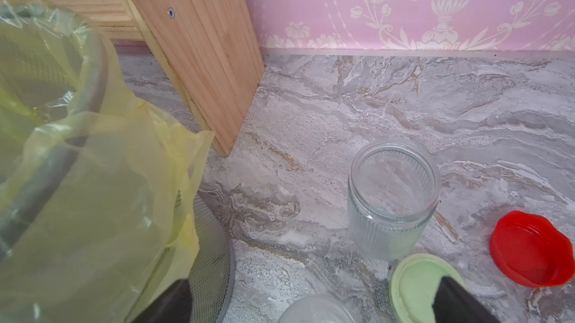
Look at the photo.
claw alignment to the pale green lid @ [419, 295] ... right: 11.6 cm and down: 18.4 cm
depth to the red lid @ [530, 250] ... 30.8 cm
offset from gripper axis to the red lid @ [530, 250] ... right: 24.8 cm and down: 15.5 cm
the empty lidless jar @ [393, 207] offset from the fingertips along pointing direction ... 11.4 cm
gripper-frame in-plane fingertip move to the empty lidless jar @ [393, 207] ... right: 6.7 cm and down: 5.8 cm
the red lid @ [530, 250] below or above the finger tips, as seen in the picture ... above
